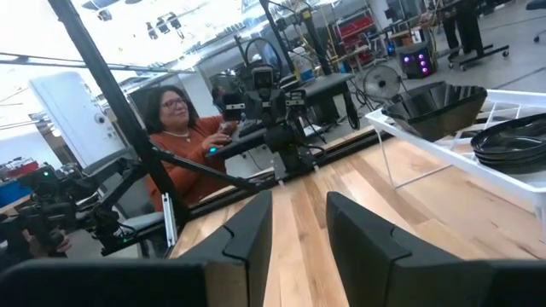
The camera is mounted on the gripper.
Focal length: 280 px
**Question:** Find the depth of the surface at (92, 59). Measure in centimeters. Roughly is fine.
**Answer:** around 63 cm

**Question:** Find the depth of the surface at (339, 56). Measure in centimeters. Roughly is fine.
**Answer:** around 443 cm

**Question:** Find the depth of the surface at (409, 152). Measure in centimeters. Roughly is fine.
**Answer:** around 63 cm

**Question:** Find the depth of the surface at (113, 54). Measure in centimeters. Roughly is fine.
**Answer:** around 427 cm

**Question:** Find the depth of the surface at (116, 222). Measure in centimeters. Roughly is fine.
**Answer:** around 84 cm

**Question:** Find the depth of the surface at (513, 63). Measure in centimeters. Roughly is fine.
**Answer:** around 334 cm

